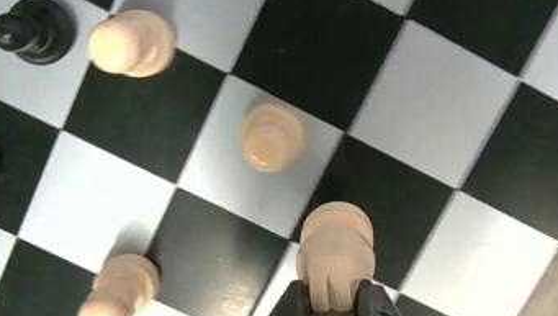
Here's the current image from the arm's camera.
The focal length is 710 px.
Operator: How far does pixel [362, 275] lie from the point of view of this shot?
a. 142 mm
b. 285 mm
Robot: a. 142 mm
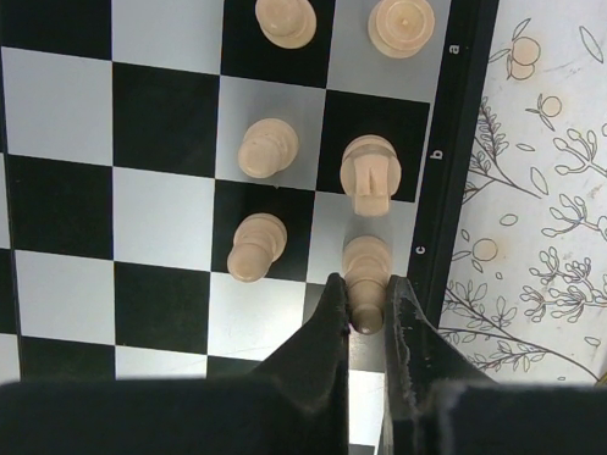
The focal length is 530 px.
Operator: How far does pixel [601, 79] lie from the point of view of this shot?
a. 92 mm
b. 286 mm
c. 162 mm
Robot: c. 162 mm
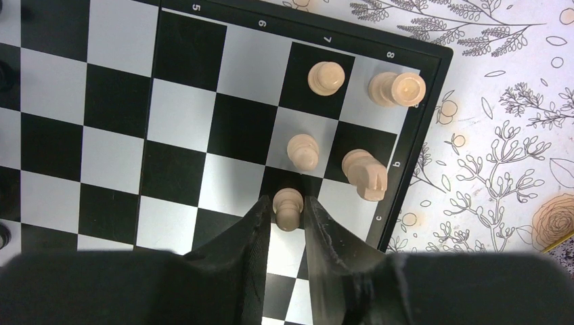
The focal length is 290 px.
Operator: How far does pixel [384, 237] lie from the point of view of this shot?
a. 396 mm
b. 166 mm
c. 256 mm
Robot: b. 166 mm
